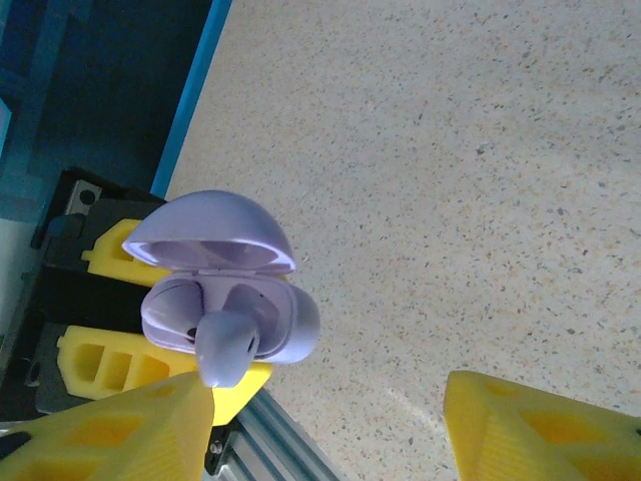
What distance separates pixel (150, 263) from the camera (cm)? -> Roughly 10.9 cm
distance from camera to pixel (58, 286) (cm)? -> Roughly 13.6 cm
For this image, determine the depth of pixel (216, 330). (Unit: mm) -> Roughly 88 mm
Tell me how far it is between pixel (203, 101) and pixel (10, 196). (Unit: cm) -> Roughly 30.8 cm
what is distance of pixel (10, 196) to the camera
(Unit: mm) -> Roughly 556 mm
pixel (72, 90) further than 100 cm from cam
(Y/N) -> N
